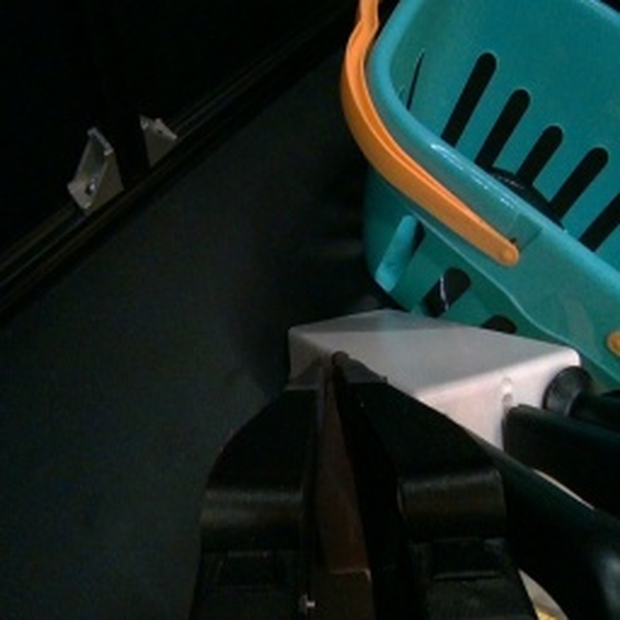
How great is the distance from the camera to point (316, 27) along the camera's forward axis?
14.16 inches

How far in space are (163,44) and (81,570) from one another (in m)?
0.24

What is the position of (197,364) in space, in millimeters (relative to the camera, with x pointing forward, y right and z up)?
(242, -73, -25)

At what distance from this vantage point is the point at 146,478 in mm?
214

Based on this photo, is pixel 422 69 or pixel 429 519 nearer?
pixel 429 519

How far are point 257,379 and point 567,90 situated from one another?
26.7 centimetres

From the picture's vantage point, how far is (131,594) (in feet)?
0.64

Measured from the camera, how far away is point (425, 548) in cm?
7.1

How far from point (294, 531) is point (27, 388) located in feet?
0.71

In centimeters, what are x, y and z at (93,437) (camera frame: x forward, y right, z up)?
(21.5, -12.5, -5.3)

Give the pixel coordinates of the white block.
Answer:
[425,376]

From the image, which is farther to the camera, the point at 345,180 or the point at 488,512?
the point at 345,180

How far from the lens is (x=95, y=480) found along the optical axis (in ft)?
0.68

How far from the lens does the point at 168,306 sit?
0.25 meters

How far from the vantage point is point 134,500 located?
209 mm

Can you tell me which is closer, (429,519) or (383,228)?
(429,519)

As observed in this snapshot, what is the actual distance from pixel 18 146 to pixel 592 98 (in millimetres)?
367

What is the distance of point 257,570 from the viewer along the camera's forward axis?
0.227 feet
